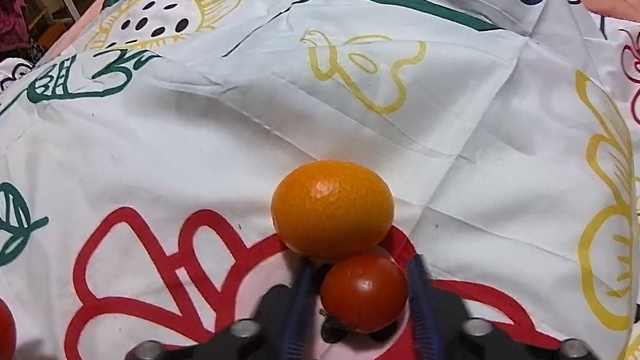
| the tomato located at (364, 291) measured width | 1.1 inches |
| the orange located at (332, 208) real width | 1.7 inches |
